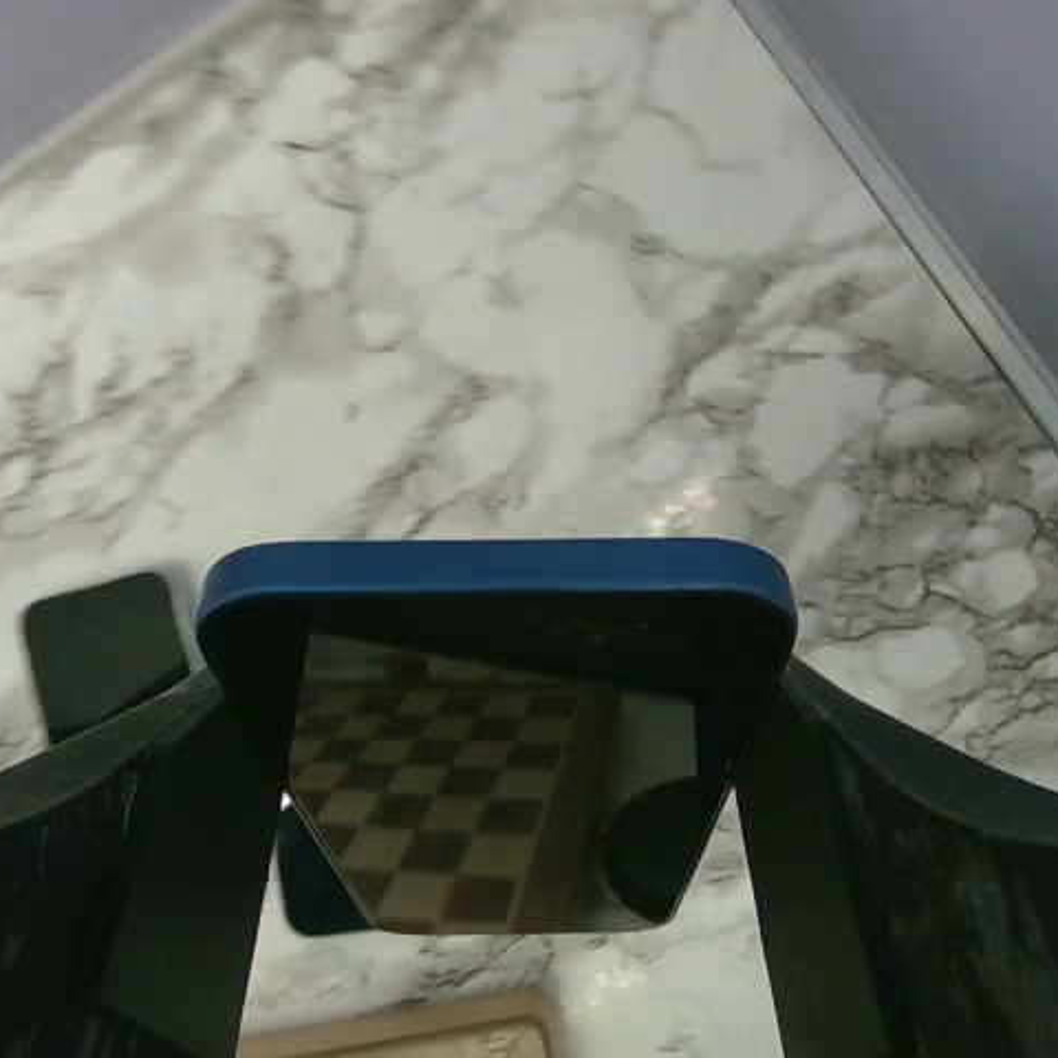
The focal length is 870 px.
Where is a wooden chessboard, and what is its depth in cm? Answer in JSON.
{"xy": [450, 794], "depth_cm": 12.9}
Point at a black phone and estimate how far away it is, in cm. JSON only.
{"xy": [104, 644], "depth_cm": 34.7}
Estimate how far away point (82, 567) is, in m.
0.359
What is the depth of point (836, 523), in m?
0.337
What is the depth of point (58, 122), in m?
0.370
